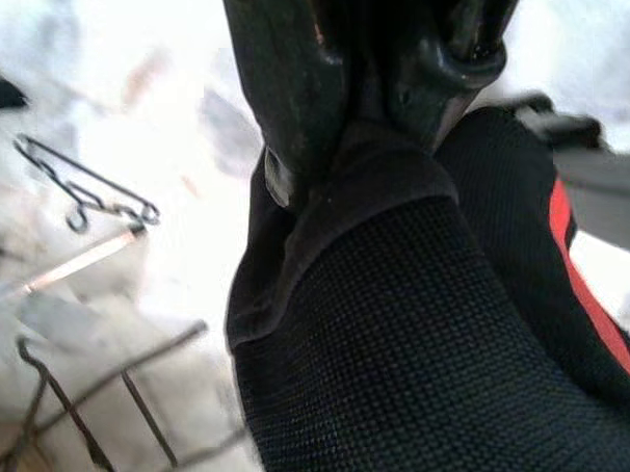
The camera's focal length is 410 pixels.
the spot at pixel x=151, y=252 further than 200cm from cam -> No
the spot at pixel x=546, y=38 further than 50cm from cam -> Yes
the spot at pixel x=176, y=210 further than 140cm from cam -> No
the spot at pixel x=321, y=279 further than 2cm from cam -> Yes
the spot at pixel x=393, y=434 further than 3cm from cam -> Yes
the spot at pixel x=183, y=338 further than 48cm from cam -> Yes
